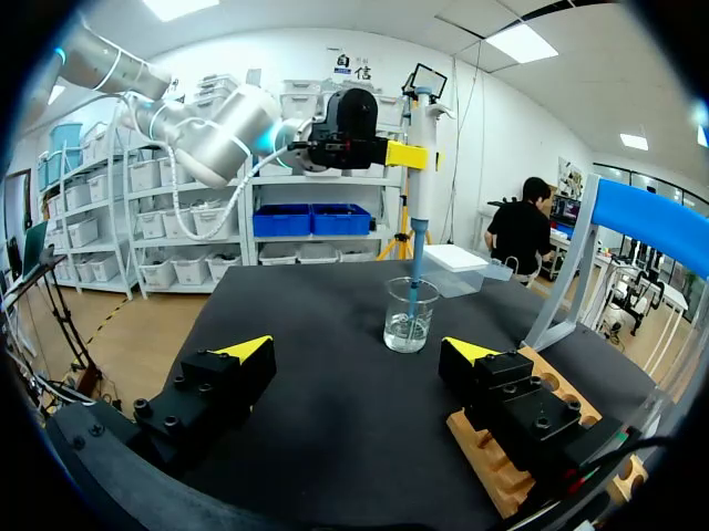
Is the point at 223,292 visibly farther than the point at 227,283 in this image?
No

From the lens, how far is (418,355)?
275 millimetres

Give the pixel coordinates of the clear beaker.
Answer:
(412, 316)

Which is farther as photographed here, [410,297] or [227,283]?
[227,283]

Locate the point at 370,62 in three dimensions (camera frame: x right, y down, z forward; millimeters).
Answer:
(113, -1951, 1717)

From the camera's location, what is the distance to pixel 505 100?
2.133 m

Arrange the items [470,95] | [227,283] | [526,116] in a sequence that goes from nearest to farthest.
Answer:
1. [227,283]
2. [470,95]
3. [526,116]

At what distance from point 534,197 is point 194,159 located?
185.2 cm

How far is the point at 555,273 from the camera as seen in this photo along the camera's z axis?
2.331 m

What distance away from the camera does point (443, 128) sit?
2103 millimetres

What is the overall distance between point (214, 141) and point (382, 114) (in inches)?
61.40

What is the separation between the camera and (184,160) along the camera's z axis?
25.5 cm

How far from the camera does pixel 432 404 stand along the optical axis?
20.0 centimetres

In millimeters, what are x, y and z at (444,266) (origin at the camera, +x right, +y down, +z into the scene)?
(159, 14, 416)

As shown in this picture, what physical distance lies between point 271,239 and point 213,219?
0.459 metres

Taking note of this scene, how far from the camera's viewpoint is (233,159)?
0.944 feet

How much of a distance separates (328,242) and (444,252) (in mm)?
1662

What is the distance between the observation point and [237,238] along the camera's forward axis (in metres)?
1.543
